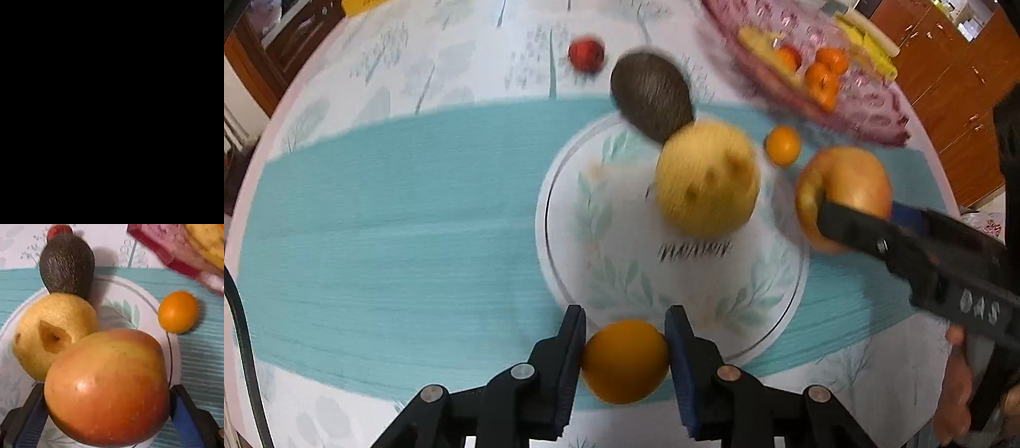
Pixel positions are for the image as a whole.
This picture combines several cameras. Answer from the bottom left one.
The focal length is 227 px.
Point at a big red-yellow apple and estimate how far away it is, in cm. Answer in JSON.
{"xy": [106, 388], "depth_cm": 9.3}
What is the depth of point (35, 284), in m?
0.268
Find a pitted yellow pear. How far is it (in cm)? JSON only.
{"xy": [53, 338], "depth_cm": 16.2}
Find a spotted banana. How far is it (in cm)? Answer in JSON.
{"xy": [211, 233], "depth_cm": 16.7}
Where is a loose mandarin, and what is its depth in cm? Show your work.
Location: (178, 311)
Endpoints: (178, 290), (178, 334)
Span in pixels = 334 - 290 = 44 px
Real span ≈ 3.4 cm
Depth = focal length × real span / span in pixels = 227 × 3.4 / 44 = 17.5 cm
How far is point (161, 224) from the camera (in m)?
0.195
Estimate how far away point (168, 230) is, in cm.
19.5
